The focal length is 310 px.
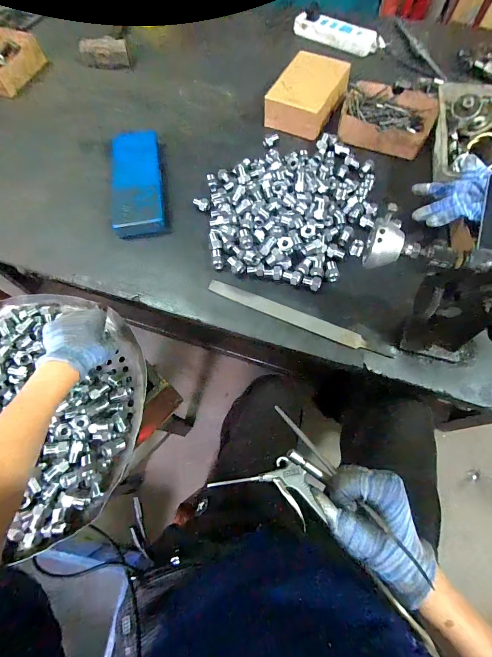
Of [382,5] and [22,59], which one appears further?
[382,5]

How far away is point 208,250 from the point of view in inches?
20.78

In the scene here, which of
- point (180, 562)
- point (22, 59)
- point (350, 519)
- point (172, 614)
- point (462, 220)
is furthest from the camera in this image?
point (22, 59)

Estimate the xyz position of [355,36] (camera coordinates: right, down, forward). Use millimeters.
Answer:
(263, -705, 746)

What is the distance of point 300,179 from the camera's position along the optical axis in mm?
519

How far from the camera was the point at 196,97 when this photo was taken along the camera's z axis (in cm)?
73.2

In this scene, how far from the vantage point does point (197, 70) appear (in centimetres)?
77.2

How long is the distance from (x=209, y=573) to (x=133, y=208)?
1.951 feet

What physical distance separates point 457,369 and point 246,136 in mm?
606

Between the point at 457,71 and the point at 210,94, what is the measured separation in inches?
23.14

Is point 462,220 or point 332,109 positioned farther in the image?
point 332,109

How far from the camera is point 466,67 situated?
2.337 ft

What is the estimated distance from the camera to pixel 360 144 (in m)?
0.61

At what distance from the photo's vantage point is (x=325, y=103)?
23.99 inches

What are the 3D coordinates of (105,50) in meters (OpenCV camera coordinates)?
(-0.346, -0.685, 0.759)

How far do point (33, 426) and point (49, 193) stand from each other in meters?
0.55

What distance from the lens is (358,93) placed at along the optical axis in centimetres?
62.4

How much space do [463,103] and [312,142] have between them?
27.6cm

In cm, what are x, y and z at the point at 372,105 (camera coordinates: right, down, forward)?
(25.7, -45.2, 62.5)

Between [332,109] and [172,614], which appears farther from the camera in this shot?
[332,109]

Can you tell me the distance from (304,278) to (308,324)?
74 millimetres

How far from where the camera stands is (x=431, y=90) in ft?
2.18

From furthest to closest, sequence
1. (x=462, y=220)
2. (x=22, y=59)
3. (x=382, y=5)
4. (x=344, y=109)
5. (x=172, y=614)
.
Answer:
(x=382, y=5), (x=22, y=59), (x=344, y=109), (x=462, y=220), (x=172, y=614)
